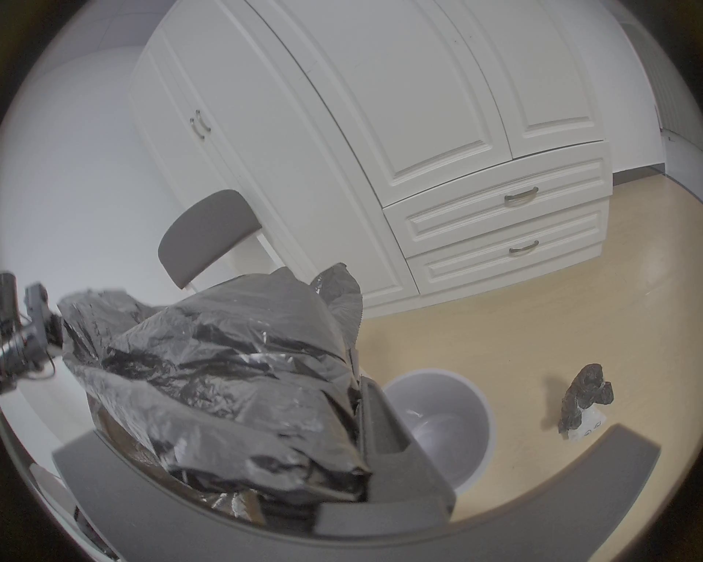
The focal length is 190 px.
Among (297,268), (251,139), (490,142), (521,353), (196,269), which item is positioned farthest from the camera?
(297,268)

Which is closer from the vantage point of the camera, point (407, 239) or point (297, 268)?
point (407, 239)

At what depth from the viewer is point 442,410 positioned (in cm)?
37.6

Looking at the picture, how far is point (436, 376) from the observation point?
0.312 m

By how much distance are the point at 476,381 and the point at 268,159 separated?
2.983ft

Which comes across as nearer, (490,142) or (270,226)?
(490,142)

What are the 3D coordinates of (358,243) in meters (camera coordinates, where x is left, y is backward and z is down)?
(-0.024, -0.637, -0.130)

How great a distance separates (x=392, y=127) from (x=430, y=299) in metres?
0.605

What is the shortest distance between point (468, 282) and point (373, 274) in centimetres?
35.3

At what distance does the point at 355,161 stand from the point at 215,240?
1.715 feet

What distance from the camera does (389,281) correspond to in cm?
70.8

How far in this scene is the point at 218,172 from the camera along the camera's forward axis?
1.826ft

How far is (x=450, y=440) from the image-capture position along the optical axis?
0.347 metres

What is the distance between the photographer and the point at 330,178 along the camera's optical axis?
51.4 centimetres

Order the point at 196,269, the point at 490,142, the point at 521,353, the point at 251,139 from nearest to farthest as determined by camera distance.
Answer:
the point at 490,142 → the point at 521,353 → the point at 251,139 → the point at 196,269

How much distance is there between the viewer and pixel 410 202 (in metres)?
0.503

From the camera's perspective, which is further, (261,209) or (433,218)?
(261,209)

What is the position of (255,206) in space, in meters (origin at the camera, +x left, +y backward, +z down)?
(0.354, -0.623, -0.276)

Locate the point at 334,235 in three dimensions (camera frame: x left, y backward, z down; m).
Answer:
(0.057, -0.637, -0.157)

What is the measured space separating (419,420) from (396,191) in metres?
0.620

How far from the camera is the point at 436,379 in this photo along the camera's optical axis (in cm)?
31.7

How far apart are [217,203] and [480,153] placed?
32.03 inches

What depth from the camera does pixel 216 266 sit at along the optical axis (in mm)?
817
